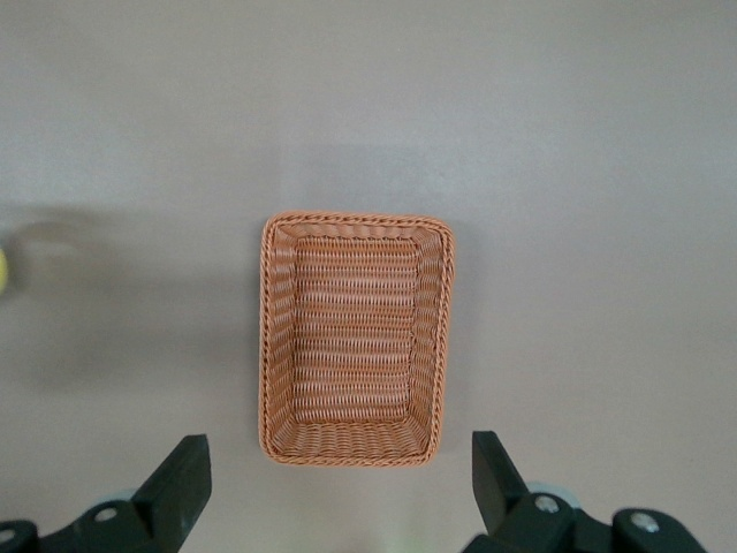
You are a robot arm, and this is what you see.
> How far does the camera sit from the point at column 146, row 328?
0.628 metres
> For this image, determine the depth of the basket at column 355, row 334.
0.638 metres
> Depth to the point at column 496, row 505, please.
0.121 metres
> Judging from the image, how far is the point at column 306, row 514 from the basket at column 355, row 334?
0.294 metres
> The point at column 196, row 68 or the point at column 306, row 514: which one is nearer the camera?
the point at column 196, row 68
